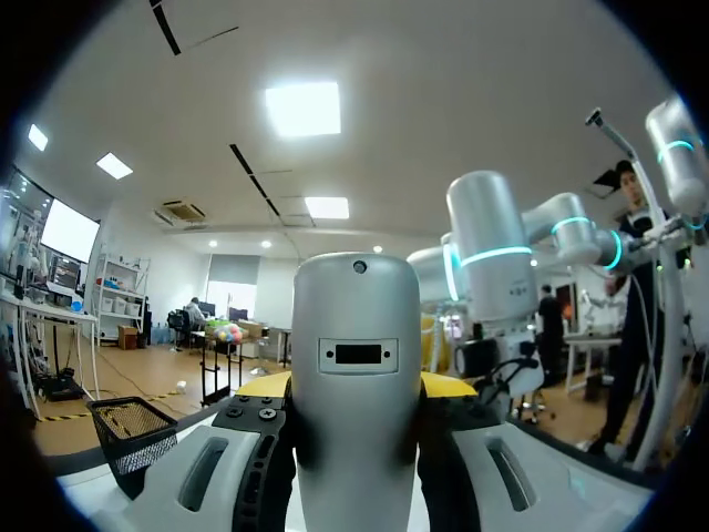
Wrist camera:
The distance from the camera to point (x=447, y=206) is 122 in.
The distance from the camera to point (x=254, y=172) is 97 in.
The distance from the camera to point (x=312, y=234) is 165 in.
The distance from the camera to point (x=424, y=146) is 80 in.
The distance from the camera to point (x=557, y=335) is 71 in.
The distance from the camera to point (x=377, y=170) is 98 in.
